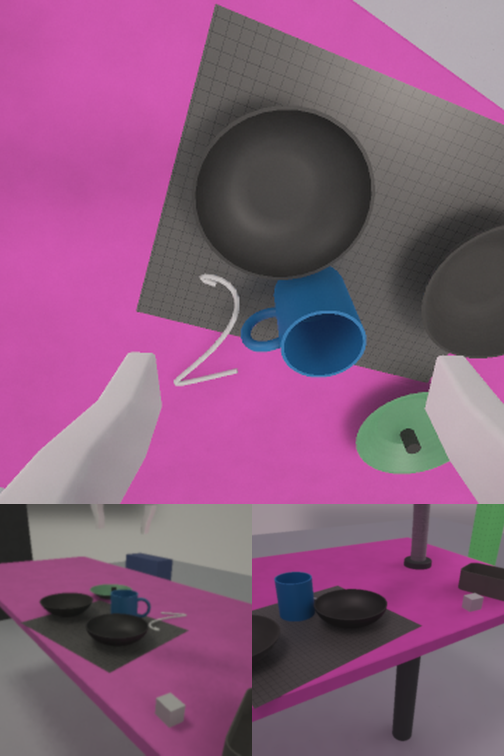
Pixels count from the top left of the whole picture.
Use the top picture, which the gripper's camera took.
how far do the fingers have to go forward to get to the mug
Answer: The forward distance from the fingertips along the tool axis to the mug is 238 millimetres.
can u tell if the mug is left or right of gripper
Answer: In the photo, the mug is found to the right of the gripper.
